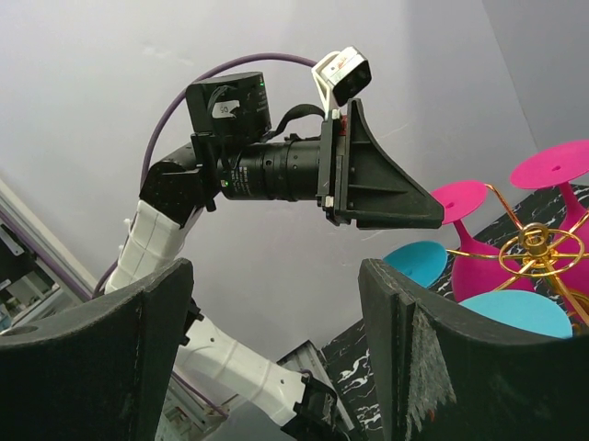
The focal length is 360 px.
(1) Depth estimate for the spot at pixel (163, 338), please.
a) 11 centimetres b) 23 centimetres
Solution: a
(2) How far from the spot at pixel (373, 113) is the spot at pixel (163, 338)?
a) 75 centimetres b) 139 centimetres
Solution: a
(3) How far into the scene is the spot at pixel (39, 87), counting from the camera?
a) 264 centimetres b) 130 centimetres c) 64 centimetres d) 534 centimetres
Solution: c
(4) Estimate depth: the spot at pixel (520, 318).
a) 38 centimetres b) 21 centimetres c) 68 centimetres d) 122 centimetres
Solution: b
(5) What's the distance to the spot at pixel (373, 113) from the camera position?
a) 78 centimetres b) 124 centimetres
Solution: a
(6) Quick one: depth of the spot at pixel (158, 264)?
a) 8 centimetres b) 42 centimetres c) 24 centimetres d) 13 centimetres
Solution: b
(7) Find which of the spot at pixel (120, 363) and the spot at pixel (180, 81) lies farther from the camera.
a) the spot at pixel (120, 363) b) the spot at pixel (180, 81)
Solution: b
